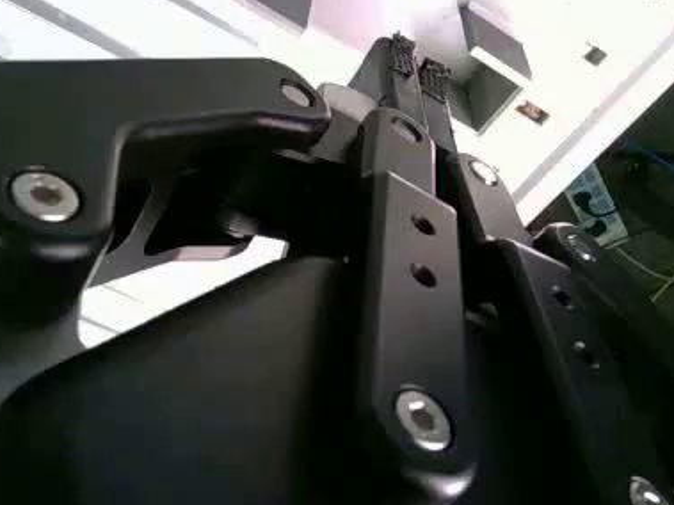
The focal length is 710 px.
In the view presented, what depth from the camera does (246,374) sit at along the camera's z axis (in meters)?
0.08

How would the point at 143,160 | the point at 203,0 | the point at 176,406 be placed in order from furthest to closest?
the point at 203,0 → the point at 143,160 → the point at 176,406

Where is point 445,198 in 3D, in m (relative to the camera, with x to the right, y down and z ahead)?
(0.021, -0.010, 0.135)

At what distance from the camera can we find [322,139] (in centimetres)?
12.5

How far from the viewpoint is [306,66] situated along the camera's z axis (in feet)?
1.12

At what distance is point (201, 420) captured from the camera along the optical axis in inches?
2.74

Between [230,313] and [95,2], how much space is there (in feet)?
0.94

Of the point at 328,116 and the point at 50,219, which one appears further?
the point at 328,116

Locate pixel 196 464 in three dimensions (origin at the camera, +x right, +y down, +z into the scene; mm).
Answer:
(-13, 20, 65)

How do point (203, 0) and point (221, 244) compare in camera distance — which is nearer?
point (221, 244)

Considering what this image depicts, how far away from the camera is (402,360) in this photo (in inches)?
3.12

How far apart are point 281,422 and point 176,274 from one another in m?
0.37

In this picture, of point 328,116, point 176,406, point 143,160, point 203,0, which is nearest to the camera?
point 176,406

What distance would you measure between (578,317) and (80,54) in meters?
0.30

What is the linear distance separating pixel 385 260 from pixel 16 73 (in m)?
0.05

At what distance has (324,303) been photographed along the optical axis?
0.09 m

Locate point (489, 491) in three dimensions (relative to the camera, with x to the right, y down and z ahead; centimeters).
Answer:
(1.7, 2.7, 8.0)

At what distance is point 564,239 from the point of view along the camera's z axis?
130 millimetres

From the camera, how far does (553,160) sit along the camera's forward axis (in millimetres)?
374

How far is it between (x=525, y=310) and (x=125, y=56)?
290 millimetres

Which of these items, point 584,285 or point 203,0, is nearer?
point 584,285

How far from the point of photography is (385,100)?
0.15 meters

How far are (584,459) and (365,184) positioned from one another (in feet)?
0.17
